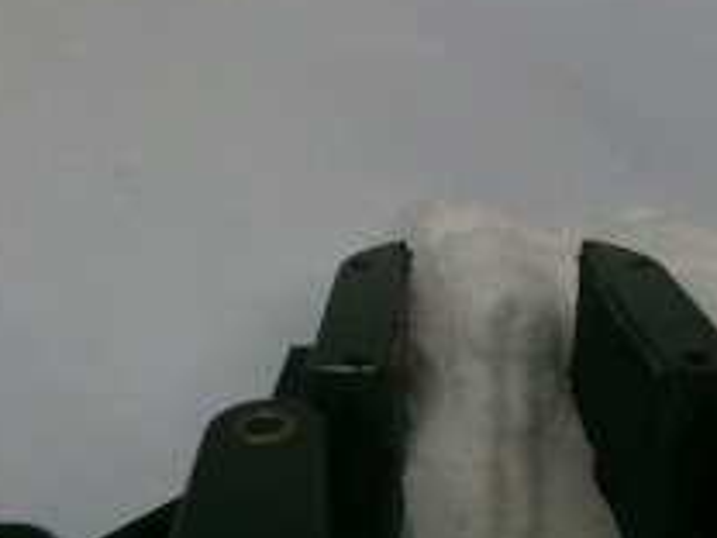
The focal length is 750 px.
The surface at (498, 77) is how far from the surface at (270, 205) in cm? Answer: approximately 4.9 cm
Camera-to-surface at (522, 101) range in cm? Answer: approximately 13.6 cm
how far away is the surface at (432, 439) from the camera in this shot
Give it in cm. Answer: approximately 8.4 cm
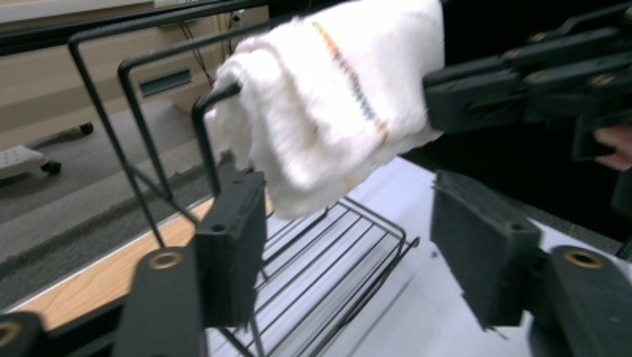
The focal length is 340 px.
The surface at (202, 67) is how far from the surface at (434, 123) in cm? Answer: approximately 143.3 cm
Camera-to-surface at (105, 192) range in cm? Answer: approximately 138.6 cm
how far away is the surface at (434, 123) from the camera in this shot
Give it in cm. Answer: approximately 17.0 cm
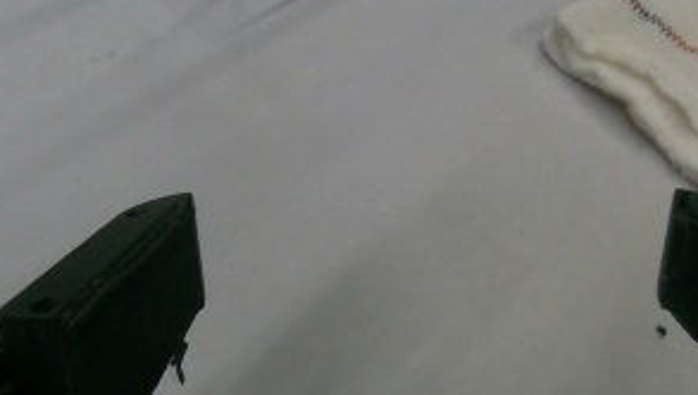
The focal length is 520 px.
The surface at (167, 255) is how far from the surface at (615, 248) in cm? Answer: approximately 13.9 cm
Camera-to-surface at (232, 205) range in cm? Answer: approximately 16.3 cm
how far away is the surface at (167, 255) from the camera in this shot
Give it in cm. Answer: approximately 8.3 cm
